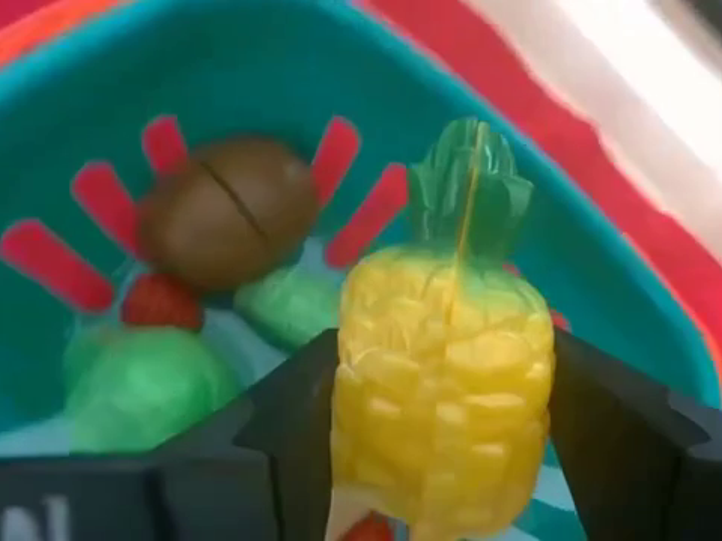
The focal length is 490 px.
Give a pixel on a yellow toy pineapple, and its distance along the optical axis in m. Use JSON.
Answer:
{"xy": [442, 374], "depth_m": 0.080}

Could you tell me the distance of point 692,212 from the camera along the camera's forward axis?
0.284 meters

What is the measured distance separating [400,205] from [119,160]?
10.0cm

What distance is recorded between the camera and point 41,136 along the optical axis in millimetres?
140

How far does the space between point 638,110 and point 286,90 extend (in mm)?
239

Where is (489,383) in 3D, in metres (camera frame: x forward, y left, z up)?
(0.080, -0.022, -0.019)

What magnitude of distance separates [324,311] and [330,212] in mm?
47

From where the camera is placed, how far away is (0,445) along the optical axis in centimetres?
14.1

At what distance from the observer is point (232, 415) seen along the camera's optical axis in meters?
0.066

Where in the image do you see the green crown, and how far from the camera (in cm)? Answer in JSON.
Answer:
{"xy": [470, 179], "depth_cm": 9.1}

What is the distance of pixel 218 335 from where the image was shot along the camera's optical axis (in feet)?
0.668

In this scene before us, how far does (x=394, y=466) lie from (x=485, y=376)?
2.2 cm

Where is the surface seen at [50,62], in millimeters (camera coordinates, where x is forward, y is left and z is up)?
(129, 78, 52)

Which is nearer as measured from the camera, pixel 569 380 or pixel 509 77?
pixel 569 380

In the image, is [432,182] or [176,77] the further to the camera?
[176,77]

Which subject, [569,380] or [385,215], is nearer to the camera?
[569,380]

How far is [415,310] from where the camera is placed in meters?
0.084

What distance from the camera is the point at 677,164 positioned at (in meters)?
0.291

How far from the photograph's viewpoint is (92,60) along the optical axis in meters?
0.135
